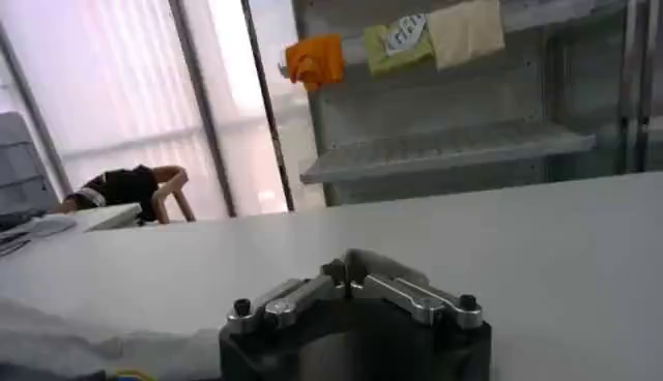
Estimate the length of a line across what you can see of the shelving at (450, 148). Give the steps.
Real size ≈ 87.1 cm
Edges: (311, 166), (575, 132)
Size in pixels = √((575 − 311)² + (166 − 132)²) = 266 px
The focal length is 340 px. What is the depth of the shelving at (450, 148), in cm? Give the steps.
Depth = focal length × real size / size in pixels = 340 × 87.1 / 266 = 111.3 cm
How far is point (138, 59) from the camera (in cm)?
191.8
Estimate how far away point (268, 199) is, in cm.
198.0
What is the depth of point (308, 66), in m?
1.076
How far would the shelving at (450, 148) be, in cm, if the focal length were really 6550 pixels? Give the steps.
Depth = focal length × real size / size in pixels = 6550 × 87.1 / 266 = 2144.8 cm
